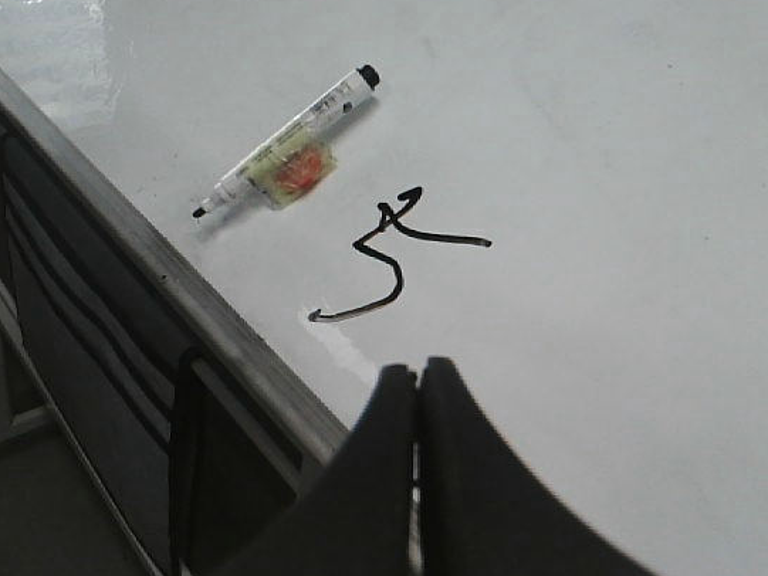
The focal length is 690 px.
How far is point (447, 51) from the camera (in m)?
0.402
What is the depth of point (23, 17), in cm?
60.7
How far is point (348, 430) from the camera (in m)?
0.326
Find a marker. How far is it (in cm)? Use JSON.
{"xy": [286, 165], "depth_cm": 39.2}
